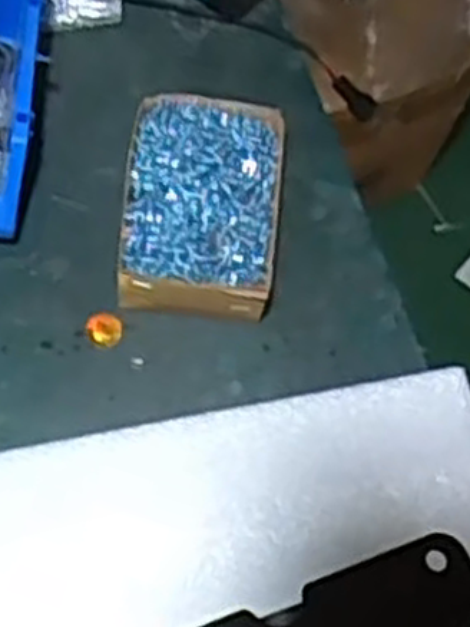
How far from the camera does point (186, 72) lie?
0.761 metres

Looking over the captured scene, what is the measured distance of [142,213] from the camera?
659 millimetres

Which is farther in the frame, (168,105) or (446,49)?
(446,49)

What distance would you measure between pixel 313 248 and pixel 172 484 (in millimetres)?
190

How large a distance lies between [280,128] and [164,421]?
0.205m

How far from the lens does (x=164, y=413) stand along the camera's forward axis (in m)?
0.654

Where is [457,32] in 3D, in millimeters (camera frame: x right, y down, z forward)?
(249, -316, 1220)

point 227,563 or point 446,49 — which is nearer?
point 227,563

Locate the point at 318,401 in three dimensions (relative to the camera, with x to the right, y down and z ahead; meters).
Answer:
(0.053, 0.055, 0.667)

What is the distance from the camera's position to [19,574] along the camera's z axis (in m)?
0.602

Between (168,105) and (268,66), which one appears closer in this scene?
(168,105)

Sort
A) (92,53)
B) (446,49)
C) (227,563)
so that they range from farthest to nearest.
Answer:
(446,49)
(92,53)
(227,563)

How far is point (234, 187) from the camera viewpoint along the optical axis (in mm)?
670

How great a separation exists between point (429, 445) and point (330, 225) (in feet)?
0.534

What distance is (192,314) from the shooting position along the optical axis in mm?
689

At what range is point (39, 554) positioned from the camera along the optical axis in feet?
1.992

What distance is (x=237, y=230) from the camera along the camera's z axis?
66.2 cm

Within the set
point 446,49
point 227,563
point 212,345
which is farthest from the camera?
point 446,49

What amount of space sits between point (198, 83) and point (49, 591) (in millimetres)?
375

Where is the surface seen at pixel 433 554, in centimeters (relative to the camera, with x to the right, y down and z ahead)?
(6.4, 7.8, 34.5)

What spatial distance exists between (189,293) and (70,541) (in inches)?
6.60

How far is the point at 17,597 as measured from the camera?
1.958 feet
